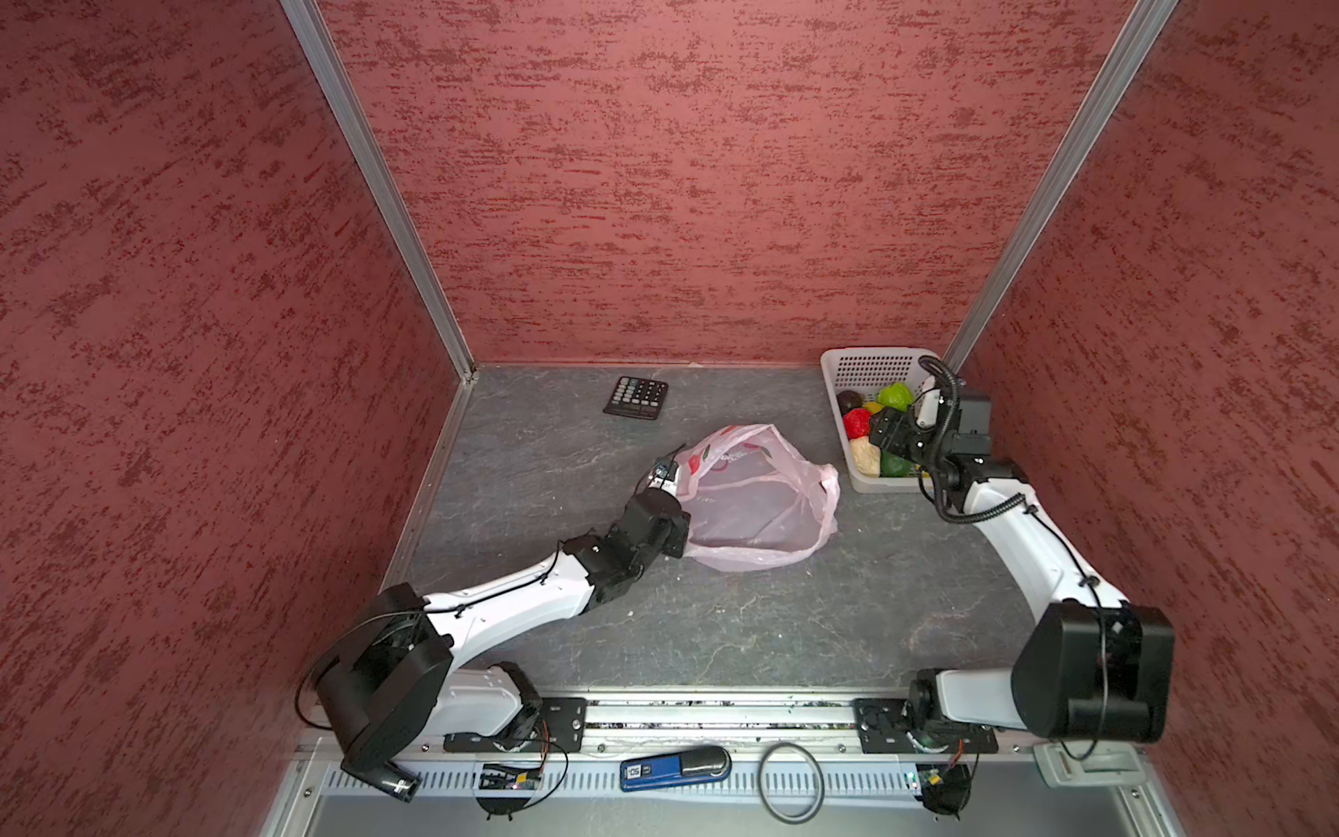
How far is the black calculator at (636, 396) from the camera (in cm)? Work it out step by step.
True size ≈ 12.6 cm
Endpoints: (609, 393), (663, 400)
Size in pixels = sqrt((663 - 609)^2 + (400 - 393)^2) = 54 px
Focal length ≈ 500 px
Distance = focal length * true size / size in pixels = 500 * 12.6 / 54 = 116.7 cm
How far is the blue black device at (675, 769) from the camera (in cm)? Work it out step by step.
True size ≈ 15.5 cm
Endpoints: (619, 778), (731, 760)
Size in pixels = sqrt((731 - 619)^2 + (778 - 760)^2) = 113 px
Distance = focal length * true size / size in pixels = 500 * 15.5 / 113 = 68.6 cm
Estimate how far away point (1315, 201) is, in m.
0.55
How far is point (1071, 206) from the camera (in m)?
0.90
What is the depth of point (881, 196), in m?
0.94
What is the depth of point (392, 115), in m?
0.84
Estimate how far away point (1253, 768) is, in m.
0.60
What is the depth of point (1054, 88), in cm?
81.1
